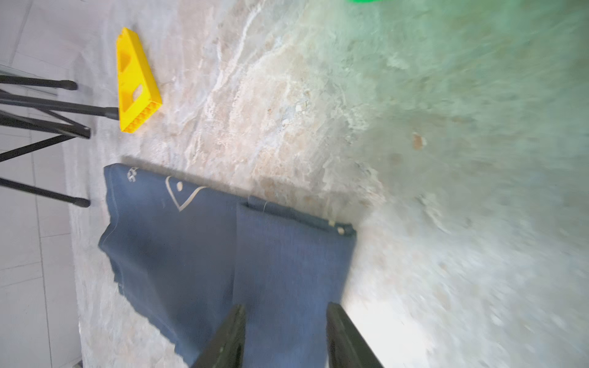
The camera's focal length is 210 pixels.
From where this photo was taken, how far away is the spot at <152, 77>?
about 30.4 centimetres
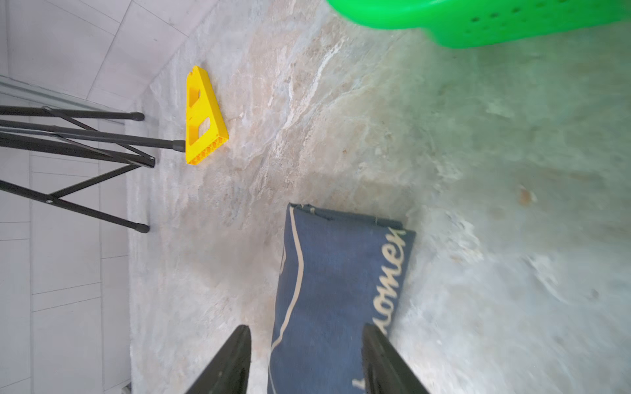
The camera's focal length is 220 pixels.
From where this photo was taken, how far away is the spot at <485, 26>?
about 11.5 centimetres
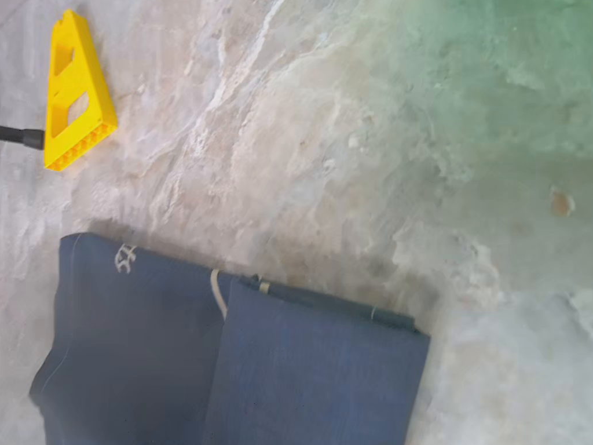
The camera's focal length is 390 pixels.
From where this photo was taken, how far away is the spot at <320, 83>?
about 23.2 centimetres
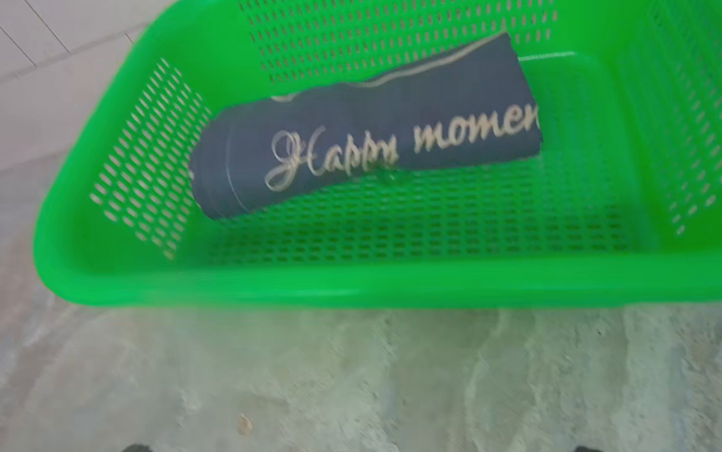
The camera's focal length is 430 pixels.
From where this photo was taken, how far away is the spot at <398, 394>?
about 24.3 centimetres
